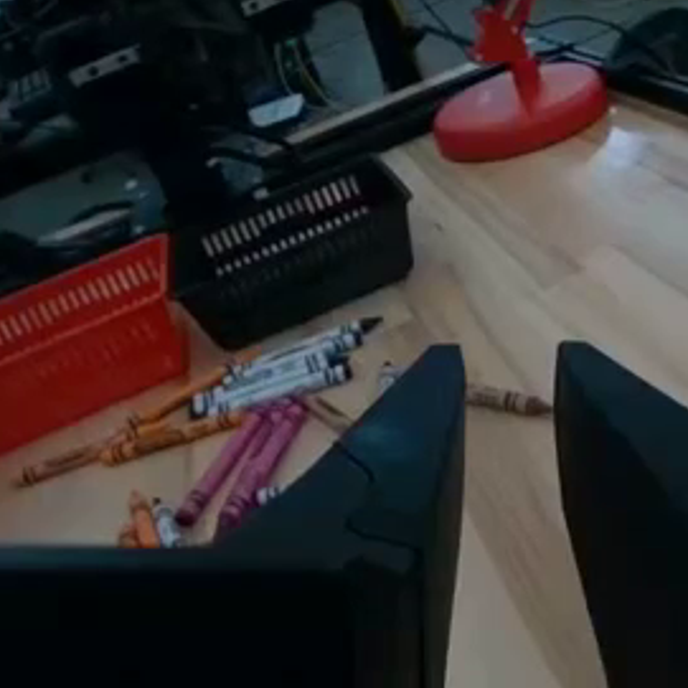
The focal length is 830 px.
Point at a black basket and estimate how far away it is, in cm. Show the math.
Position in the image: (308, 250)
Edge pixels: (184, 302), (404, 208)
Size in pixels = √((404 − 184)² + (302 − 208)²) = 239 px
Actual size ≈ 14.3 cm
Distance = focal length × actual size / size in pixels = 830 × 14.3 / 239 = 49.7 cm
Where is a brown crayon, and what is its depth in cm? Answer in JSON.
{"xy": [161, 437], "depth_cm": 43.8}
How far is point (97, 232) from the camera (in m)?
0.756
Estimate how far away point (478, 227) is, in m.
0.555
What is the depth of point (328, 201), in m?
0.597
